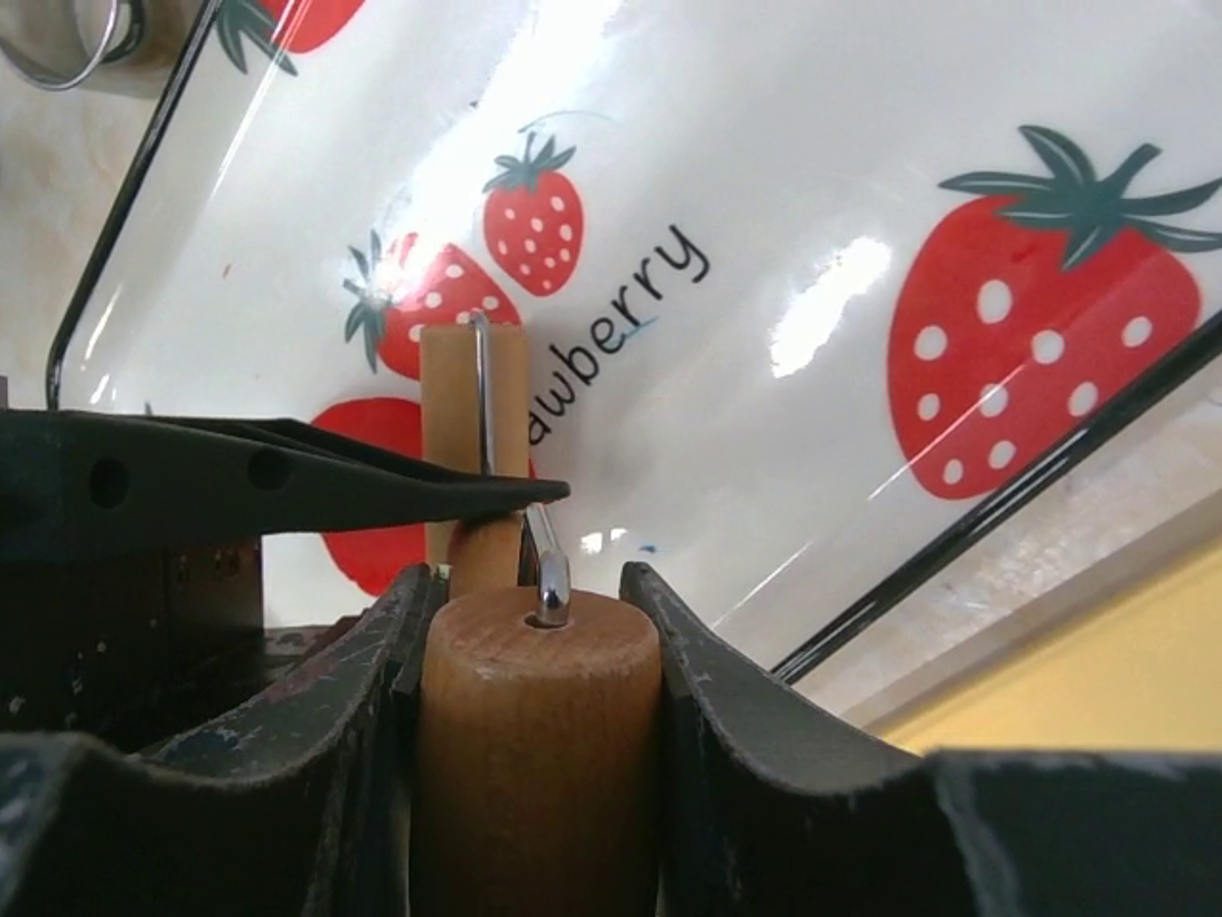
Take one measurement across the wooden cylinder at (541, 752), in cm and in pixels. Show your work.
Actual size ≈ 2.8 cm
Edges: (417, 750), (656, 755)
Size in pixels = √((656 - 417)² + (755 - 750)²) = 239 px
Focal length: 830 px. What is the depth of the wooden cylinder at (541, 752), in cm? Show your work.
Depth = focal length · actual size / size in pixels = 830 · 2.8 / 239 = 9.7 cm
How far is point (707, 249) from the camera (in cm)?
22.0
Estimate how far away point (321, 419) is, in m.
0.285
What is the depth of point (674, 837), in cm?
9.3
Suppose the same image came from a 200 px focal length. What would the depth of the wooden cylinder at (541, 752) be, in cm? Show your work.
Depth = focal length · actual size / size in pixels = 200 · 2.8 / 239 = 2.3 cm
